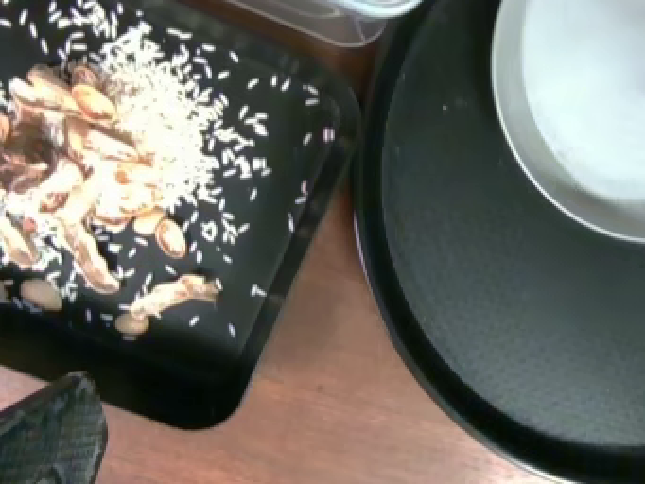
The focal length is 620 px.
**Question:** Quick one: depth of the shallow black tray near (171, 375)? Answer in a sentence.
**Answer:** The shallow black tray near (171, 375) appears at a camera distance of 13 inches.

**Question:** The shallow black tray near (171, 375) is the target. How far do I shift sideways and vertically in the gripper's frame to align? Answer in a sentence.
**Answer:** The sideways and vertical offset from the gripper's axis to the shallow black tray near (171, 375) is 5 inches left and 6 inches down.

